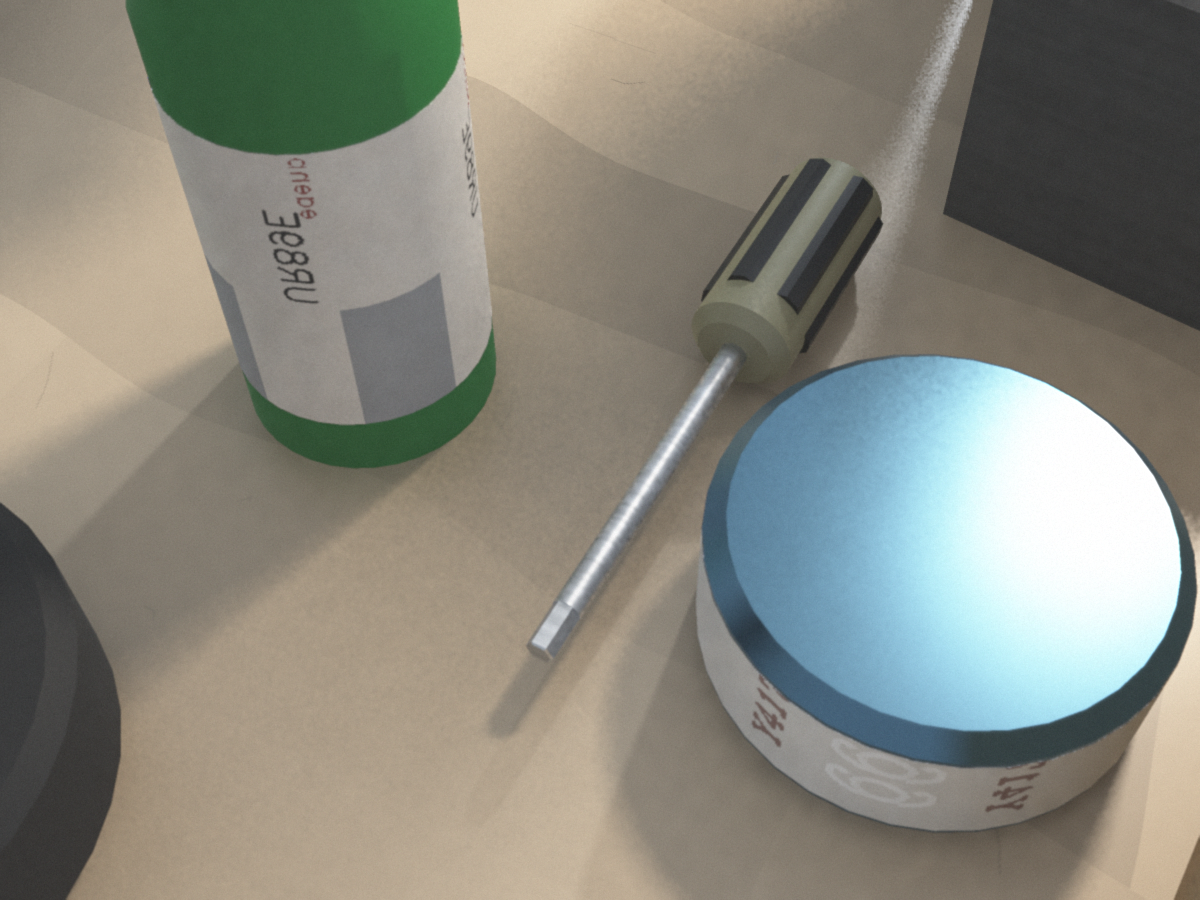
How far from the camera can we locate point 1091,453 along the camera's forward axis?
266mm

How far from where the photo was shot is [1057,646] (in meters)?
0.24

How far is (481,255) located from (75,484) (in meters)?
0.10

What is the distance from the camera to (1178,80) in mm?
290

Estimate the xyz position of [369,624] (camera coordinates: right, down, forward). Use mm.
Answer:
(-44, 34, 287)

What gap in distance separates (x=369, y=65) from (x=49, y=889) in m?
0.14

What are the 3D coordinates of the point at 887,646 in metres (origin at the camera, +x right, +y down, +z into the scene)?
(0.047, 0.032, 0.243)

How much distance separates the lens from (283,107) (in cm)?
23.3

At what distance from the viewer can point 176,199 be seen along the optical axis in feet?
1.17

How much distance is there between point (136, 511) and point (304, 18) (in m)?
0.12

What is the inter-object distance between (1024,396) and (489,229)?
0.14 metres

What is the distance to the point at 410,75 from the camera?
0.24 metres

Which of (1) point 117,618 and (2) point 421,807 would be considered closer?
(2) point 421,807

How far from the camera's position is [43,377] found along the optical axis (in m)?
0.33

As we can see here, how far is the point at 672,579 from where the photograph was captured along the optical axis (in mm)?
292

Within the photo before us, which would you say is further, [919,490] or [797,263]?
[797,263]

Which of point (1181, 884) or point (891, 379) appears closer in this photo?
point (1181, 884)

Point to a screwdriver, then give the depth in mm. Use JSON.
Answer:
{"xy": [742, 340], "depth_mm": 306}
